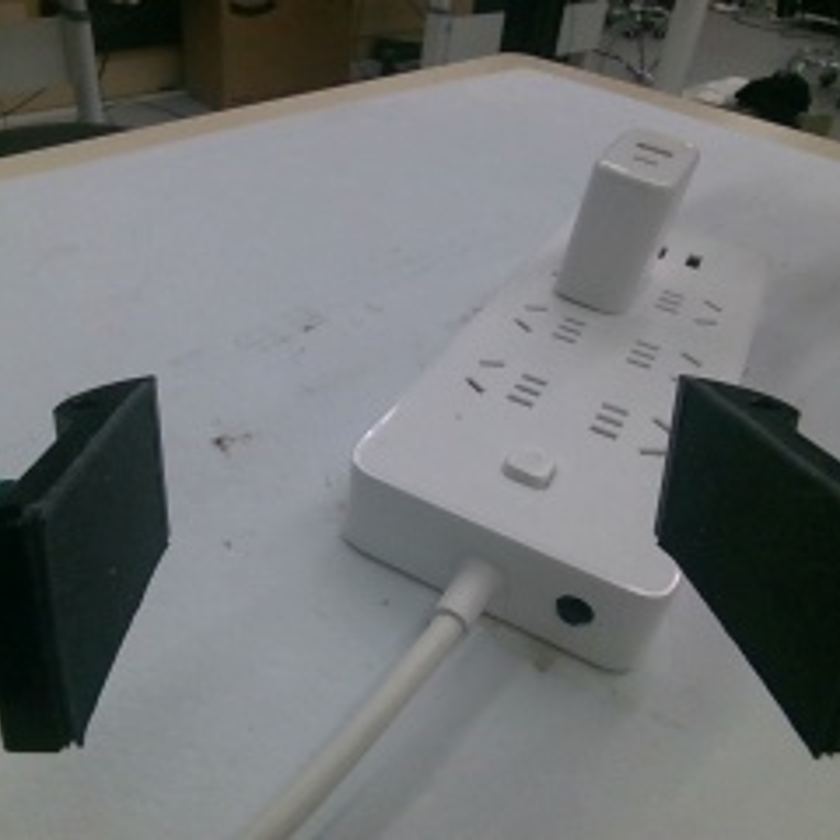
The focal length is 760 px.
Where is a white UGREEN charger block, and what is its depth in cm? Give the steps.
Location: (649, 166)
Edges: (585, 306), (659, 133)
Size in pixels = sqrt((659 - 585)^2 + (306 - 133)^2) = 188 px
Real size ≈ 6.4 cm
Distance from the camera = focal length * real size / size in pixels = 760 * 6.4 / 188 = 25.9 cm
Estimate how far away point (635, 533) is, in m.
0.19
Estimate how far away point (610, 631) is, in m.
0.18
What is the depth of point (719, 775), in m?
0.17
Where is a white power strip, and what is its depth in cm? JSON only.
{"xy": [509, 463], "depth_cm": 20.0}
